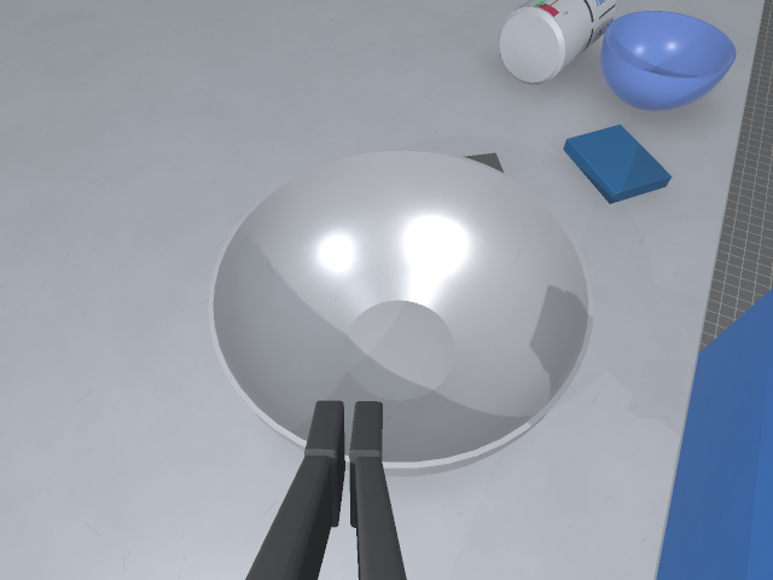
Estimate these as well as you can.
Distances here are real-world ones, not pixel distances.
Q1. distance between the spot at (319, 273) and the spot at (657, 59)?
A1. 434 millimeters

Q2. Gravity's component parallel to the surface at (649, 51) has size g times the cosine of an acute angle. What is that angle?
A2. 36°

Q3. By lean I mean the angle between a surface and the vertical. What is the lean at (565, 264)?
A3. 6°

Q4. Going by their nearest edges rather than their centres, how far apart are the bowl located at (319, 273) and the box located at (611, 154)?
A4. 133 millimeters

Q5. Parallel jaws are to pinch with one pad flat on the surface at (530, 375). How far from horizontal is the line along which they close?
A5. 37°

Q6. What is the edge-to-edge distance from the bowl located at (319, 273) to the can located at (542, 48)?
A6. 224 millimeters

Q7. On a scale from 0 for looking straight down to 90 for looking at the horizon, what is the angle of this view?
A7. 34°

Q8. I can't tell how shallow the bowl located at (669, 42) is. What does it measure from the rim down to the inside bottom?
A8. 48 millimeters

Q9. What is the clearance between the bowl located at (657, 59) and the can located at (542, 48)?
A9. 11 millimeters

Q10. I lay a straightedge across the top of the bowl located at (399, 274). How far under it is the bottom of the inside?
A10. 87 millimeters

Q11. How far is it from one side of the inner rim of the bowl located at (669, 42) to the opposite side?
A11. 111 millimeters

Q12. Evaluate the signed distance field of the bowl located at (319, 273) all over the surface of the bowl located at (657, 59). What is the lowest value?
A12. 228 millimeters

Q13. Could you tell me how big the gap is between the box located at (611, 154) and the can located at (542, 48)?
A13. 77 millimeters

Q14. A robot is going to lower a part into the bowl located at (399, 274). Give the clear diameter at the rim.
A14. 201 millimeters

